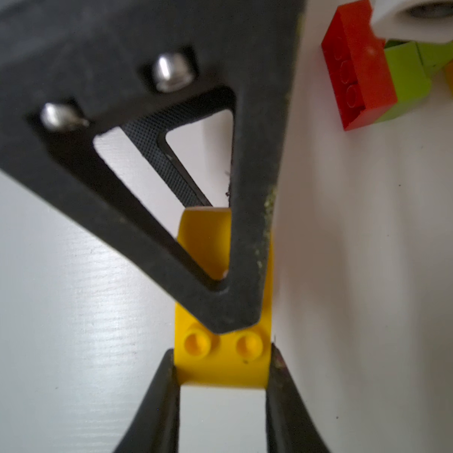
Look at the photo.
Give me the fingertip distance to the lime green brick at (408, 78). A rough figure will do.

About 0.18 m from the lime green brick at (408, 78).

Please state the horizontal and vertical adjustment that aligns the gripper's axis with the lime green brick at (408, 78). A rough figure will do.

In the gripper's own frame, pointing the fingers straight at the lime green brick at (408, 78) calls for a shift of 0.11 m to the right and 0.09 m up.

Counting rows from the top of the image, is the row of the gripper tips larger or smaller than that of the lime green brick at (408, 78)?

The row number is larger for the gripper tips.

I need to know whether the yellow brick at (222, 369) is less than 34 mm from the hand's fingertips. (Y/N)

Y

